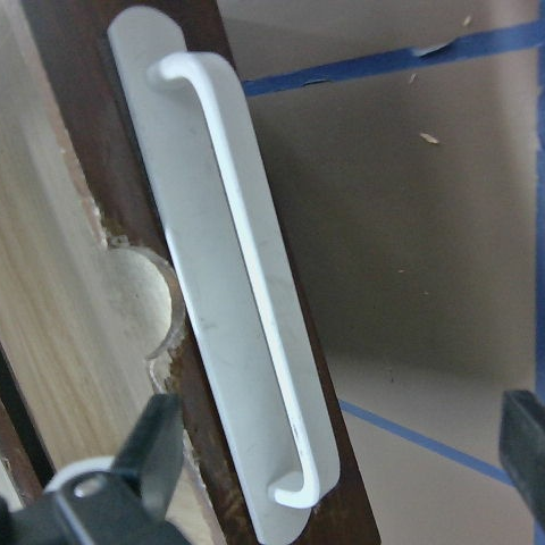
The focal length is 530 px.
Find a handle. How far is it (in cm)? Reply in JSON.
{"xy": [215, 82], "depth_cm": 16.0}
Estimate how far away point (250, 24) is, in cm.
32.9
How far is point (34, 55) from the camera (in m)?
0.157
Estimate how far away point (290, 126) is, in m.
0.337
